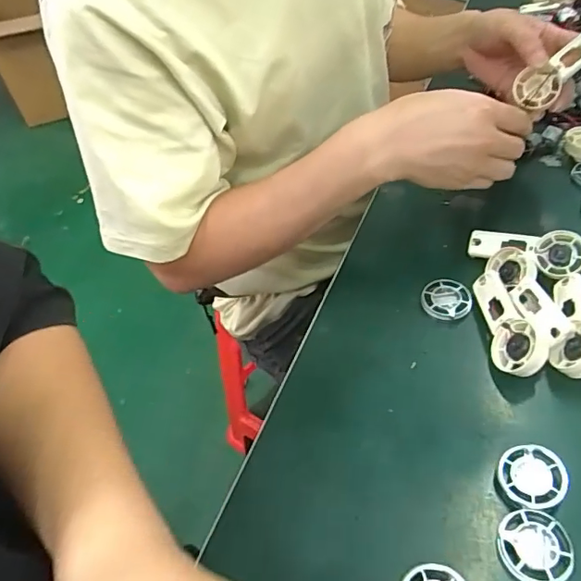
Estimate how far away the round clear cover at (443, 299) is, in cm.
42.9
